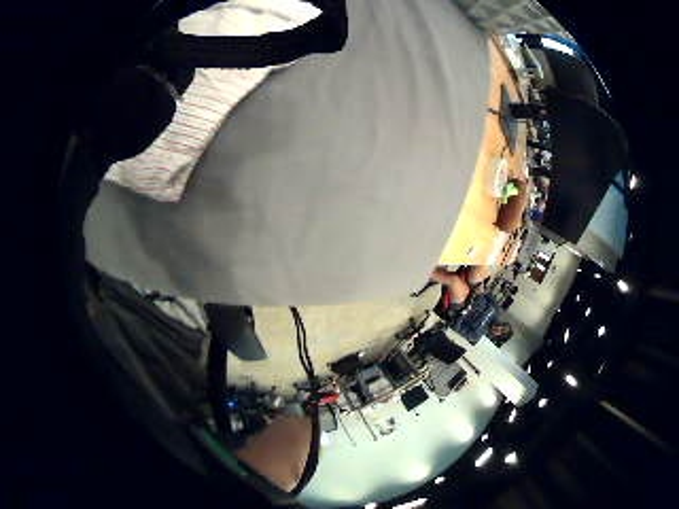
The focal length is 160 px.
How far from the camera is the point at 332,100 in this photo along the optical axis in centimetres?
10.2

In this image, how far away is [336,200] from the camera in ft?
0.453

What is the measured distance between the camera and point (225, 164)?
9.3cm

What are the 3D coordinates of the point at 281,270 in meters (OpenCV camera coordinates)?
(-0.056, 0.035, 0.142)

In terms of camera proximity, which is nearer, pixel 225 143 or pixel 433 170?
pixel 225 143

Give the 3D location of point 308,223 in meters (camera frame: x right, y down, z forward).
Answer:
(-0.029, -0.007, 0.136)

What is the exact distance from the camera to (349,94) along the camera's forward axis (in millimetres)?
103

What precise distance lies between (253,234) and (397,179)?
5.55 inches

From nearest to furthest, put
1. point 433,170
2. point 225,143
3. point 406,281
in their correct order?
point 225,143, point 433,170, point 406,281

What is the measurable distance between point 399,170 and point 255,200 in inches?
5.21

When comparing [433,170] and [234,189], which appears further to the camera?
[433,170]

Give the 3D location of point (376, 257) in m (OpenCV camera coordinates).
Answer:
(0.039, 0.030, 0.186)

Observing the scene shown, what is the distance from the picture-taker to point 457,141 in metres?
0.167

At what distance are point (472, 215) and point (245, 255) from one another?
45.2 cm

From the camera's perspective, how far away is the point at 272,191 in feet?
0.375

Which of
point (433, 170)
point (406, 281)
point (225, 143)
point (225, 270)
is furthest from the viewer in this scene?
point (406, 281)

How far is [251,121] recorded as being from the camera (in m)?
0.089

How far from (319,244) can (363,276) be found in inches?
2.94

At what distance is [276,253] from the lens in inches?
5.31

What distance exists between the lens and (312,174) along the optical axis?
121mm

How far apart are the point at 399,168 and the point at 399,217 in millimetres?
54

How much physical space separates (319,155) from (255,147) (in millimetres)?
47
